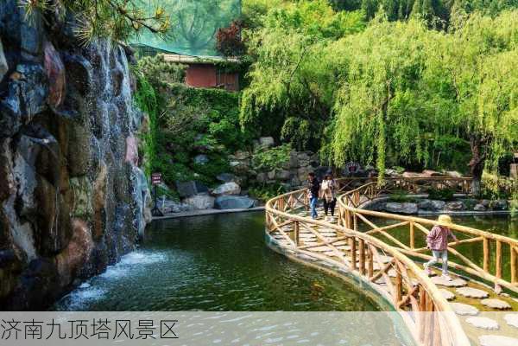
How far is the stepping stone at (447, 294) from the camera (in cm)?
716.0
